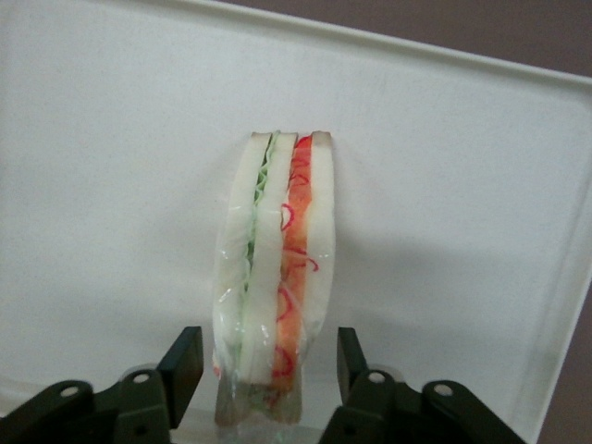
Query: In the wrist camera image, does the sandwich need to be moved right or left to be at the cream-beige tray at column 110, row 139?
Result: Left.
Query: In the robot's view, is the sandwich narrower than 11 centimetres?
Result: Yes.
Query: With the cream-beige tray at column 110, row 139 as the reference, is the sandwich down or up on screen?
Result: Down.
